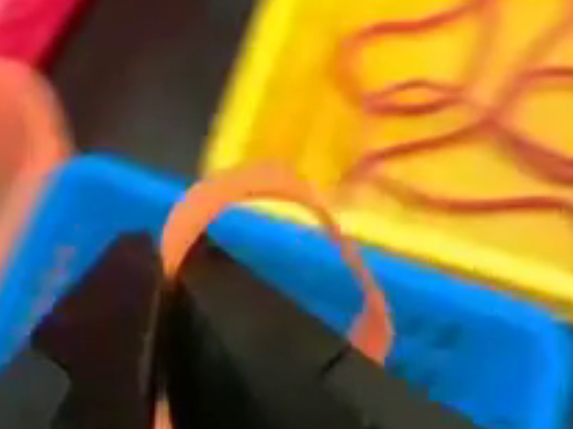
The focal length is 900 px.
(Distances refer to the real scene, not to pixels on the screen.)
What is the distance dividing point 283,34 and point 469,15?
3.20 inches

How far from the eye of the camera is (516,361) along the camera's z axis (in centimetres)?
19.4

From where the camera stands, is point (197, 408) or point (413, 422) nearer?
point (413, 422)

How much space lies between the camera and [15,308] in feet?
0.647

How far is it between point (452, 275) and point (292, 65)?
0.068 m

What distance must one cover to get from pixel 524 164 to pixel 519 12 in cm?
4.9

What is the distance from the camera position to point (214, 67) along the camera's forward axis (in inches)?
11.00

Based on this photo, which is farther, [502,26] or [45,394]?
[502,26]

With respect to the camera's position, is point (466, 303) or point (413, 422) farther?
point (466, 303)

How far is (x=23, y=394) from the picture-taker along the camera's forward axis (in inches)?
2.53

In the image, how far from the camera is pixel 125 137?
0.888 feet

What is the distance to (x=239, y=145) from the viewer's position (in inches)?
8.15

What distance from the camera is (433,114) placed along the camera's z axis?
267mm

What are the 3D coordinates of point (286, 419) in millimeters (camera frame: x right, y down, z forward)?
(0, 14, 66)

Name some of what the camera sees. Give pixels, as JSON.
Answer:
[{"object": "orange rubber band", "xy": [292, 220]}]

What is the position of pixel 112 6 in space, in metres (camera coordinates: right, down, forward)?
(-0.058, -0.069, 0.290)

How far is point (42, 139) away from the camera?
0.657ft
